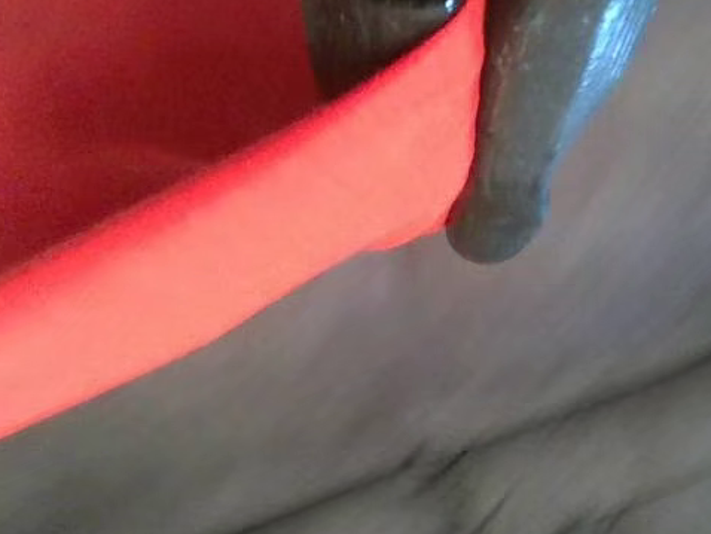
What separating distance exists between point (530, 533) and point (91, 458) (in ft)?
1.61

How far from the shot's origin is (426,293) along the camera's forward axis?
0.52m

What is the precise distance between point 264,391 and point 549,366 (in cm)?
31.2

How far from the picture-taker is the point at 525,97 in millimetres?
61

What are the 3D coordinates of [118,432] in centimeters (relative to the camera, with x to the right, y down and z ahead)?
(-20.0, 14.0, 51.2)

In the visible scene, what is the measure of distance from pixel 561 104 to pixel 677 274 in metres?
0.60

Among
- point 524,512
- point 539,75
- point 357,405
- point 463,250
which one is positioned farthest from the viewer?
point 524,512

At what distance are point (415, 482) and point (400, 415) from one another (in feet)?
0.44

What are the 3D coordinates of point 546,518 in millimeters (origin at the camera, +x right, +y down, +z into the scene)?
(229, 301, 697)

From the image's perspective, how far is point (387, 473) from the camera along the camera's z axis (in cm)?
73.5

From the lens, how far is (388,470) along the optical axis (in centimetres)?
73.4

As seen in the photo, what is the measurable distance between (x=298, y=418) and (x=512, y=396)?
0.25m

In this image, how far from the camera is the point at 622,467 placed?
27.69 inches

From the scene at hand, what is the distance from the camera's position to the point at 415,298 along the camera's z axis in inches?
20.57

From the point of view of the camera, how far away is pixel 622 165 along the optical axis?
46.7 centimetres

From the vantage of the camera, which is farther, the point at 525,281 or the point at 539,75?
the point at 525,281

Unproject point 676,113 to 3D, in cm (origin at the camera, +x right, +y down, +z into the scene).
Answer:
(26.0, -12.4, 45.3)

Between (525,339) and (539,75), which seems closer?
(539,75)

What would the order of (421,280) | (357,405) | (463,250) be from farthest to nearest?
1. (357,405)
2. (421,280)
3. (463,250)

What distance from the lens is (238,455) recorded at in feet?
1.94

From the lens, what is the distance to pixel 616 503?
692 mm

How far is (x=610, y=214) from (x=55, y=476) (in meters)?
0.53
